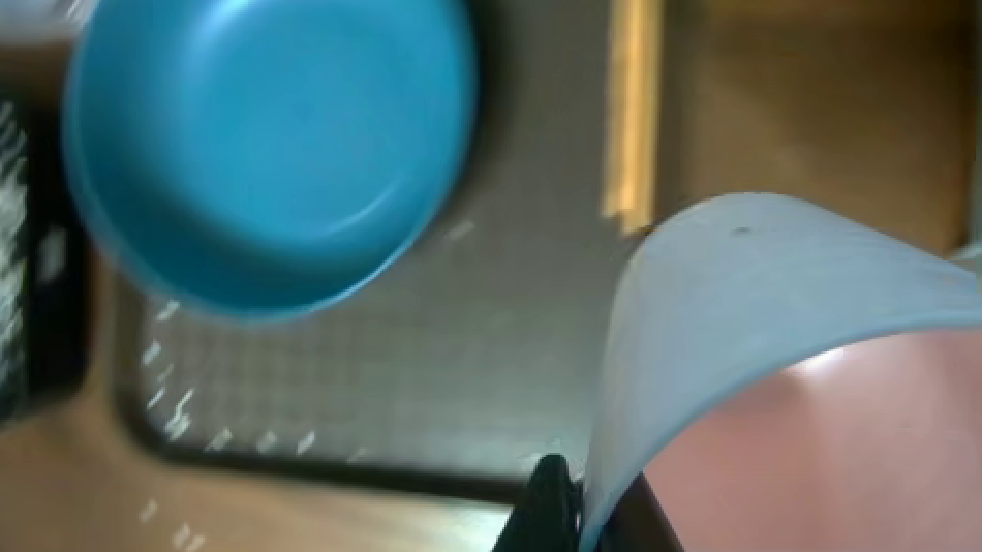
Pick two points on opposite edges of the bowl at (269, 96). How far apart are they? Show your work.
True size ≈ 19.9 cm
Edges: (84, 34), (455, 181)
Size in the image = sqrt((455 - 84)^2 + (181 - 34)^2) = 399 px
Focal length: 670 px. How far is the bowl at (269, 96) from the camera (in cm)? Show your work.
Depth = focal length * true size / size in the image = 670 * 19.9 / 399 = 33.4 cm
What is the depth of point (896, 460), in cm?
13.8
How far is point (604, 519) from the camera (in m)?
0.07
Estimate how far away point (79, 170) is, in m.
0.32
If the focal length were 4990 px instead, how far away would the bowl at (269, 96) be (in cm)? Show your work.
Depth = focal length * true size / size in the image = 4990 * 19.9 / 399 = 248.9 cm
